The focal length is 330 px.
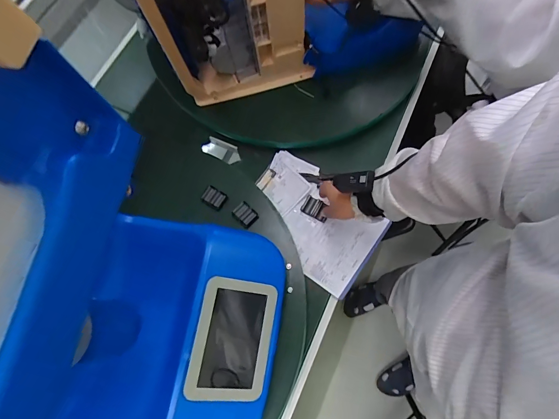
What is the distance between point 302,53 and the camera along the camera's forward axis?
27.88 inches

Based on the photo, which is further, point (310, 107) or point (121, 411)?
point (310, 107)

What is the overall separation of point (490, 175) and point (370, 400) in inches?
44.51

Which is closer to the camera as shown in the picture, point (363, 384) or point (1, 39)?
point (1, 39)

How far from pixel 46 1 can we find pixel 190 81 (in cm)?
44.5

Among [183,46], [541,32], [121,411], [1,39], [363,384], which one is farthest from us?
[363,384]

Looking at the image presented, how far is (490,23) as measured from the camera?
0.399 m

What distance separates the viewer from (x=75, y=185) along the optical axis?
0.654 ft

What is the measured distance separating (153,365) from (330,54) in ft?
2.277

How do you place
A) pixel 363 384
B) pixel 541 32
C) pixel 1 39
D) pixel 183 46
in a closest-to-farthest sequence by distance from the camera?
pixel 1 39 < pixel 541 32 < pixel 183 46 < pixel 363 384

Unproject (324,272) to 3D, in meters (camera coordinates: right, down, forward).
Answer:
(0.098, 0.135, 0.697)

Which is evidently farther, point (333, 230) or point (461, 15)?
point (333, 230)

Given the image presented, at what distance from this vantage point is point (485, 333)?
30.5 centimetres

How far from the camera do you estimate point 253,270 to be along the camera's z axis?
626 mm

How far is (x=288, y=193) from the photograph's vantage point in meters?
0.744

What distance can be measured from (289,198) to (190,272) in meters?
0.262

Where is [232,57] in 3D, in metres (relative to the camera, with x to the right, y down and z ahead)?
(-0.093, -0.311, 0.687)

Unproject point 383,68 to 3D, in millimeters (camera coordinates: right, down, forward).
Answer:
(255, -344, 779)

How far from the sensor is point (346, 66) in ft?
2.487

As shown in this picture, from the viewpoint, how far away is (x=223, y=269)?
2.028 feet

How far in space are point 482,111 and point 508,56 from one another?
189 mm

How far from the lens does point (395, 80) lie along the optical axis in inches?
32.32

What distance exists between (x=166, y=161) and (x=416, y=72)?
63.8 centimetres
